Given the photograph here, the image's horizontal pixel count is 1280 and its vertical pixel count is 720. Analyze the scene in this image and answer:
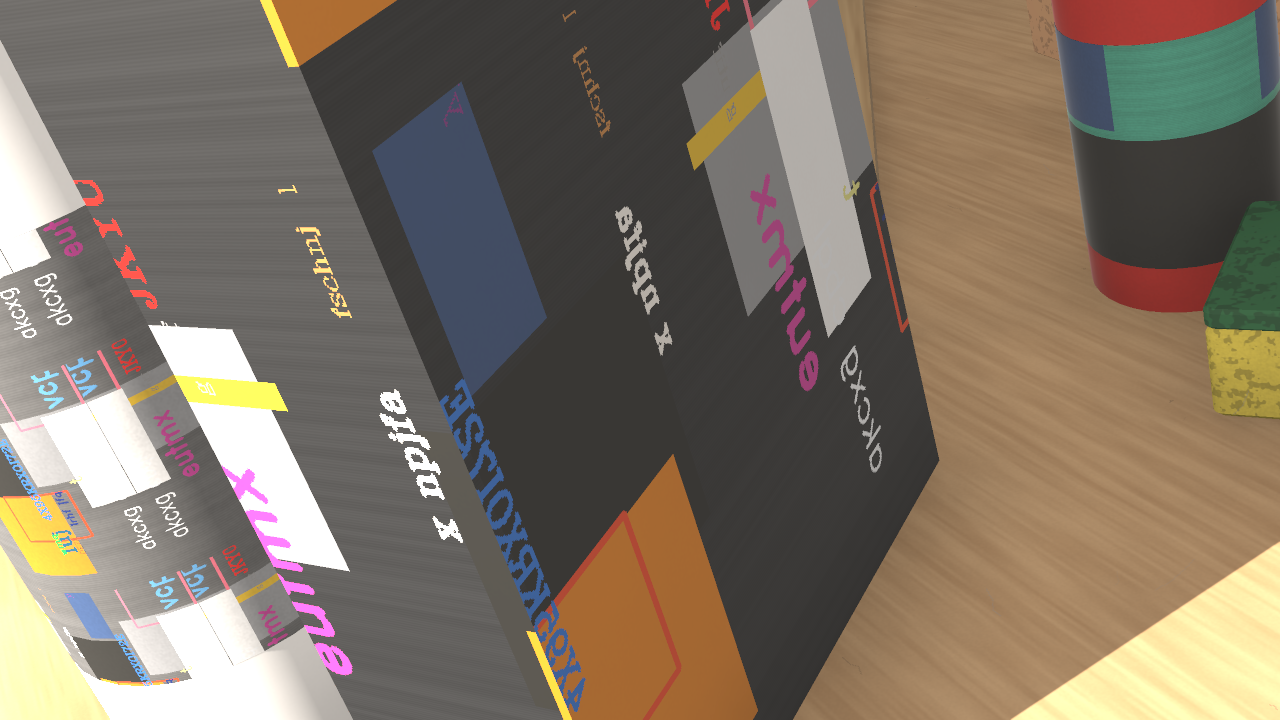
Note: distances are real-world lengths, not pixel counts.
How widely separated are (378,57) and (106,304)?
120 millimetres

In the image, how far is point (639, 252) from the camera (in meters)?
0.28

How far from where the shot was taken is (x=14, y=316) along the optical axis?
11.98 inches

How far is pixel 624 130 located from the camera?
274 mm

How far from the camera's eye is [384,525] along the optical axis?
0.26 meters

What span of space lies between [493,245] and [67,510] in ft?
0.47

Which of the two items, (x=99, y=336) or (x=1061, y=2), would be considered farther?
(x=1061, y=2)

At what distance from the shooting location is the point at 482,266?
24.2 centimetres

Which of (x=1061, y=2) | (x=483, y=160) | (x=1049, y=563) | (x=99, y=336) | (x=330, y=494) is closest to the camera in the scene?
(x=483, y=160)

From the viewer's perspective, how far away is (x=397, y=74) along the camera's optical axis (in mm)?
223

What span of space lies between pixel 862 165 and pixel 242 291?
16.9 centimetres

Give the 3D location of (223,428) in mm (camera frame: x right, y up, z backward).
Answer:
(-75, -12, -270)

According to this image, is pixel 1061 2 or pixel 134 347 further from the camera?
pixel 1061 2

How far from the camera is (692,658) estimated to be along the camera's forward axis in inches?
11.96

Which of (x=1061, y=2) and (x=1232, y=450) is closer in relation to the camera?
(x=1232, y=450)

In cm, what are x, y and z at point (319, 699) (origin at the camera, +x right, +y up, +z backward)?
(-7.9, -8.3, -36.7)

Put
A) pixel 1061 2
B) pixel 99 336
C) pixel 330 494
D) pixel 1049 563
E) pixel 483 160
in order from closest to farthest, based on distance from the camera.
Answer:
pixel 483 160 < pixel 330 494 < pixel 99 336 < pixel 1049 563 < pixel 1061 2

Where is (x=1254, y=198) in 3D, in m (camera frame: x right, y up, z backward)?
(0.172, 0.045, -0.420)

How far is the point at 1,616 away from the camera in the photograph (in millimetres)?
479

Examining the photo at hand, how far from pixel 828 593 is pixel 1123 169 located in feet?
0.52

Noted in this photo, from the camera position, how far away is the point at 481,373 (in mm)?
243

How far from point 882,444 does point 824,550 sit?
38mm

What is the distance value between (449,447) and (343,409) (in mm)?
21
